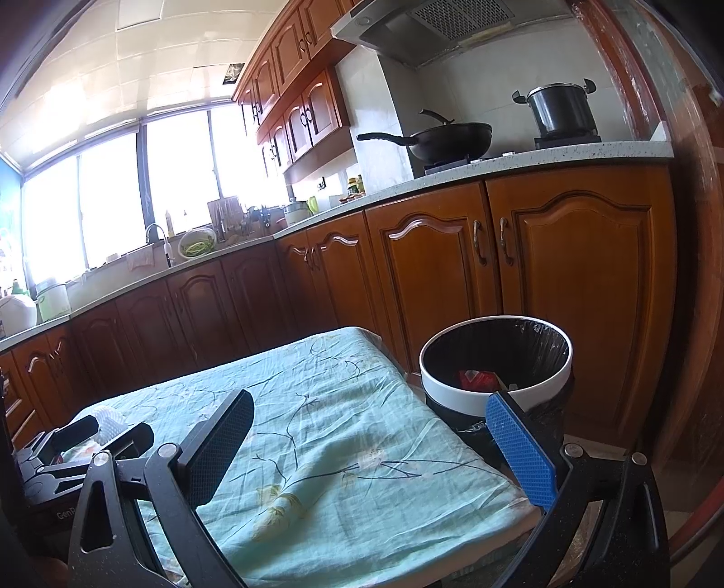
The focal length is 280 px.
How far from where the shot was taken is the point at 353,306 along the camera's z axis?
46.11 inches

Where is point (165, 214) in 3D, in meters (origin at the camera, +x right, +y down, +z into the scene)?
(-1.483, -0.707, 1.555)

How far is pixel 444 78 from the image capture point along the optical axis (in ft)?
3.050

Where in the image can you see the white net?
(108, 425)

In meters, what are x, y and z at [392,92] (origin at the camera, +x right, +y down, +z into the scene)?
(0.109, -0.948, 0.935)

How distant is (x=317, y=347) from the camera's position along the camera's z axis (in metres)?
0.534

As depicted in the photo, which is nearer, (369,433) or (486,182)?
(369,433)

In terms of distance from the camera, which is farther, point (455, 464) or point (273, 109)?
point (273, 109)

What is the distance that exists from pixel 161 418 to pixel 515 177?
0.838m

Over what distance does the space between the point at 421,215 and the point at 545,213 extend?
34.7cm

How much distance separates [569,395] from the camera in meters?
0.245

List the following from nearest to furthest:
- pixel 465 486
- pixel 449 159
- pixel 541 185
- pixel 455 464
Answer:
1. pixel 465 486
2. pixel 455 464
3. pixel 541 185
4. pixel 449 159

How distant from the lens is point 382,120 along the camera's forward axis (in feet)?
3.375

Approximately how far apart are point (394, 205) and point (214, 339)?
49.50 inches

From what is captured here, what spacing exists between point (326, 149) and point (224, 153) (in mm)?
1113

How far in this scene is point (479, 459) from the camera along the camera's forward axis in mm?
206

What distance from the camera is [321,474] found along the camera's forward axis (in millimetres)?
222

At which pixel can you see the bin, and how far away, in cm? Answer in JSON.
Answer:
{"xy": [495, 360], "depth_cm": 40.0}

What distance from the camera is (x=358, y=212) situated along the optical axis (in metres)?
0.927

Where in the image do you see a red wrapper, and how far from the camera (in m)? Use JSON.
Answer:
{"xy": [474, 379], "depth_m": 0.343}
